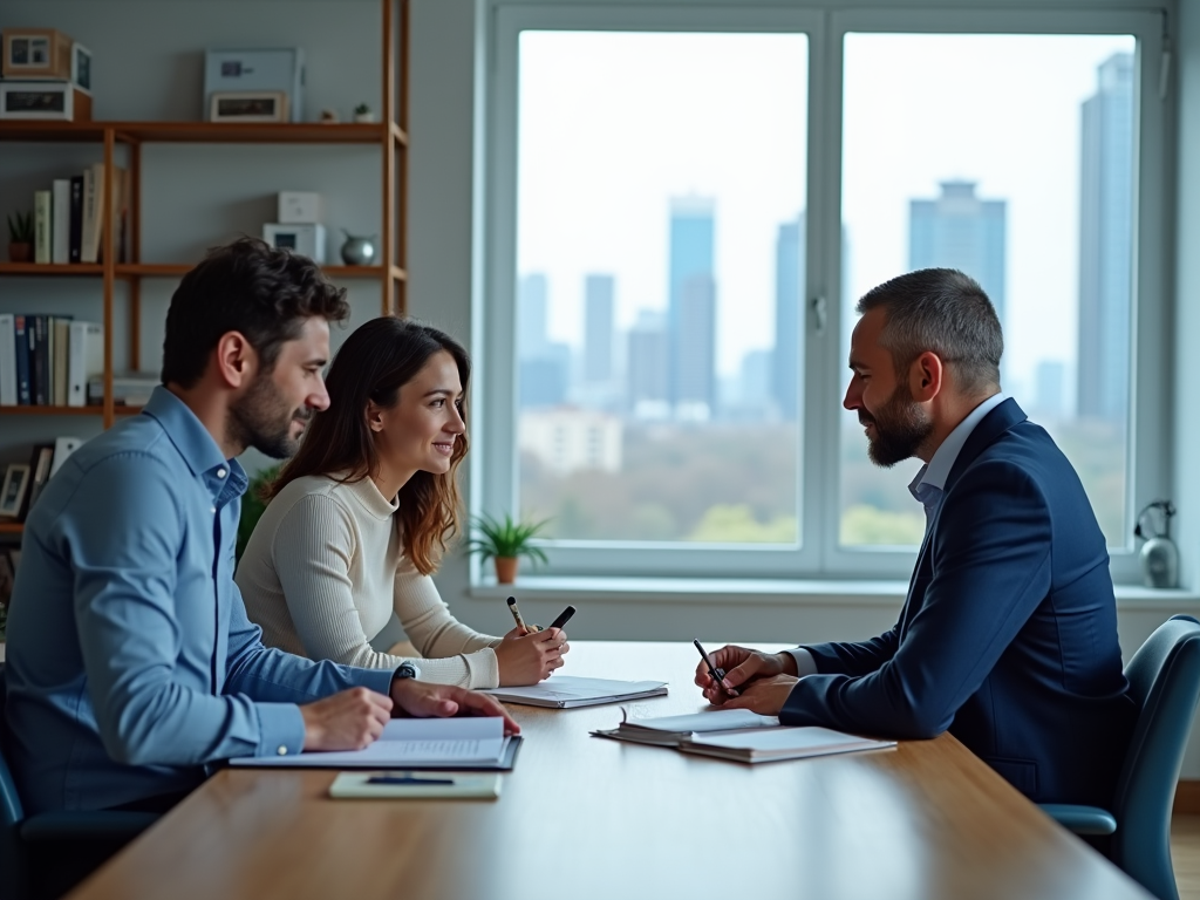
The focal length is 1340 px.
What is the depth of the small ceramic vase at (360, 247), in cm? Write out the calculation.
Opposite edges: (346, 230), (346, 264)
True size ≈ 10.1 cm
Size in the image = 264 - 230 = 34 px
Depth = focal length · true size / size in the image = 1340 · 10.1 / 34 = 398.1 cm
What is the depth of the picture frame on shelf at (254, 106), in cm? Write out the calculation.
Opposite edges: (210, 106), (289, 106)
True size ≈ 23.4 cm
Size in the image = 289 - 210 = 79 px
Depth = focal length · true size / size in the image = 1340 · 23.4 / 79 = 396.9 cm
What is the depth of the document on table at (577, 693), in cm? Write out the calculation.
Opposite edges: (488, 691), (667, 691)
True size ≈ 28.3 cm
Size in the image = 667 - 488 = 179 px
Depth = focal length · true size / size in the image = 1340 · 28.3 / 179 = 211.9 cm
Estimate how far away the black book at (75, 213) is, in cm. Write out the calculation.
Opposite edges: (77, 175), (75, 262)
True size ≈ 25.8 cm
Size in the image = √((77 - 75)² + (262 - 175)²) = 87 px
Depth = focal length · true size / size in the image = 1340 · 25.8 / 87 = 397.4 cm
